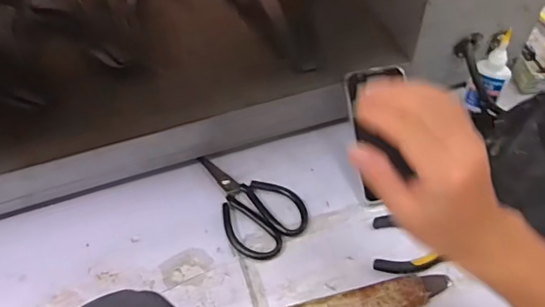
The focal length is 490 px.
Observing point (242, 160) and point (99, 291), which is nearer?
point (99, 291)

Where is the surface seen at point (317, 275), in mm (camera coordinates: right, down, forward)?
(53, 142, 559)

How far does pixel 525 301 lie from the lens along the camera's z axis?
1.234 ft

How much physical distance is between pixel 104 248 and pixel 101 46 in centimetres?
25.8

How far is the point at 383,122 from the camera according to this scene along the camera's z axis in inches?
13.87

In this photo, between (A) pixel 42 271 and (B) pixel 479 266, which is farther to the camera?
(A) pixel 42 271

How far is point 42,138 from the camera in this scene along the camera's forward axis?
0.575 meters

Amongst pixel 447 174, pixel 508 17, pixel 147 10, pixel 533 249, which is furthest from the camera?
pixel 147 10

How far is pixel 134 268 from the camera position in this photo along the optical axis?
575 millimetres

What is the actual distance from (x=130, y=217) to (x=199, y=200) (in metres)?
0.088

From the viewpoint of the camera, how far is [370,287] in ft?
1.723

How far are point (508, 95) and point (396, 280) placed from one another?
35.3 cm

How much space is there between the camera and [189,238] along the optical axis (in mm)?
598

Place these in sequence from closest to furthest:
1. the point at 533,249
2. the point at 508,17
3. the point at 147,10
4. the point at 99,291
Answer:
1. the point at 533,249
2. the point at 99,291
3. the point at 508,17
4. the point at 147,10

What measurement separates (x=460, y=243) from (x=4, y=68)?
0.543 metres

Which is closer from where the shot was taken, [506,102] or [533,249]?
[533,249]

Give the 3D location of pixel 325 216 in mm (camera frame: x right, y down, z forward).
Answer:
(66, 78, 597)

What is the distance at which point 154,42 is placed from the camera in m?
0.648

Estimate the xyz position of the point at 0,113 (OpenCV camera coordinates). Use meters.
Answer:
(-0.305, -0.044, 0.561)

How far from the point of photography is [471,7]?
0.581 m

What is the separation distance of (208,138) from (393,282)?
0.282m

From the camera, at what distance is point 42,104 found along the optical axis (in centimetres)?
58.3

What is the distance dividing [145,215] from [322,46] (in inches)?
11.82
